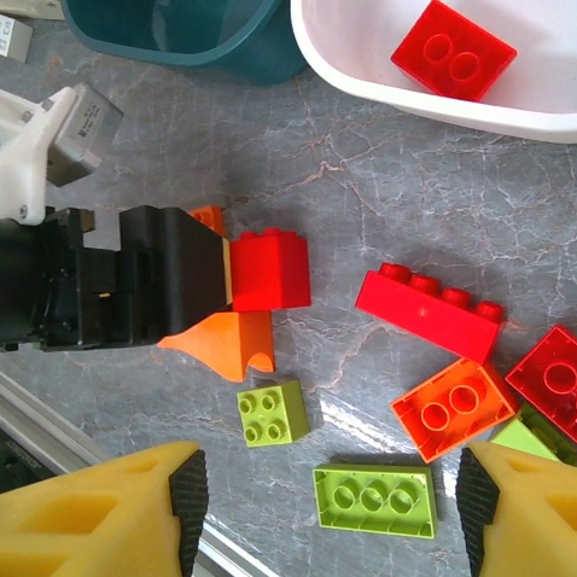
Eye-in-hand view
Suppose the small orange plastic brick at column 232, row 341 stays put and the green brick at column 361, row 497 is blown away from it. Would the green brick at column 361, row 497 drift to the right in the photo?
Yes

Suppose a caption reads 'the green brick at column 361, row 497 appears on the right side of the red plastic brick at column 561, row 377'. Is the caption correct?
No

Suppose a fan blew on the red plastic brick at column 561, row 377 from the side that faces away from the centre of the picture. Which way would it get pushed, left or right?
Left

